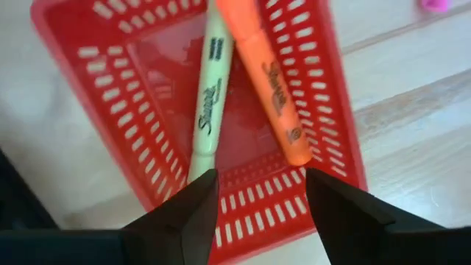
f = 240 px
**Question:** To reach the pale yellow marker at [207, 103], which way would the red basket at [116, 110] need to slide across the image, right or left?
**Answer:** right

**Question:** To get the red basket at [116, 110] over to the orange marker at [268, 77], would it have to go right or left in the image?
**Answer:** right

